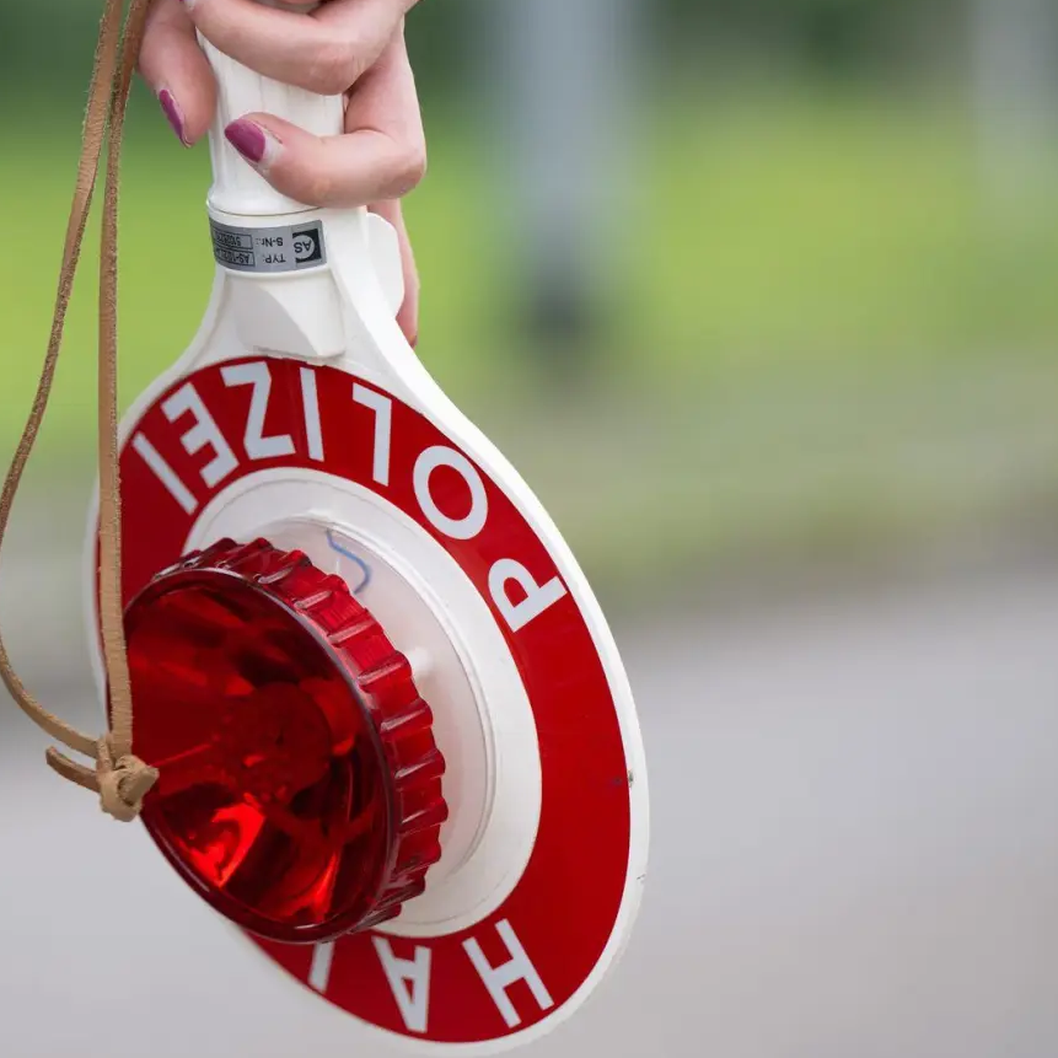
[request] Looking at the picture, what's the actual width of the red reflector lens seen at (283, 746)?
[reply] around 8.3cm
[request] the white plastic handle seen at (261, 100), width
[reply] around 2.6cm
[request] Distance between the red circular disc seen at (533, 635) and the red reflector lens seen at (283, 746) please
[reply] around 5.9cm
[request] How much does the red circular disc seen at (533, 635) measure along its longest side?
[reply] around 14.6cm
